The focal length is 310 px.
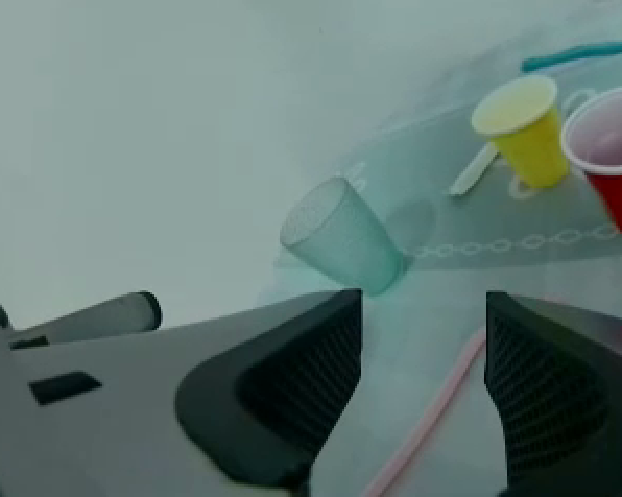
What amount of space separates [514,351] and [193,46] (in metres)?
0.88

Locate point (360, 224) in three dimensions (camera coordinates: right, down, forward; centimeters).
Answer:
(3.9, -1.8, 25.8)

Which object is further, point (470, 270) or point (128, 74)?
point (128, 74)

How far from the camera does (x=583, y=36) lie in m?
0.26

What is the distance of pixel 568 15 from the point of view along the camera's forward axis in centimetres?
30.9

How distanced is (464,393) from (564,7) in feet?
2.77

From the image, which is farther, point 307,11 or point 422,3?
point 307,11

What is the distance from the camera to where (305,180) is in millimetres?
881

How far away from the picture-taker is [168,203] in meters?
1.02

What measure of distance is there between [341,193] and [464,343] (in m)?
0.14

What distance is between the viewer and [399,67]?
0.64 meters

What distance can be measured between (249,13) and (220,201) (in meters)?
0.54

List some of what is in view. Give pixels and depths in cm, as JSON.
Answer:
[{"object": "pink straw", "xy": [416, 424], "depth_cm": 20.4}]

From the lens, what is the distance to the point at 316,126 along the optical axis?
776 mm

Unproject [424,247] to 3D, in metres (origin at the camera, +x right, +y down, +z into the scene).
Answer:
(0.105, 0.003, 0.293)

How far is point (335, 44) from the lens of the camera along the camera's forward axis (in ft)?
2.09

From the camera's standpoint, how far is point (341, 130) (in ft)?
2.52

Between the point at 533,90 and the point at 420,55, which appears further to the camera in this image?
the point at 420,55
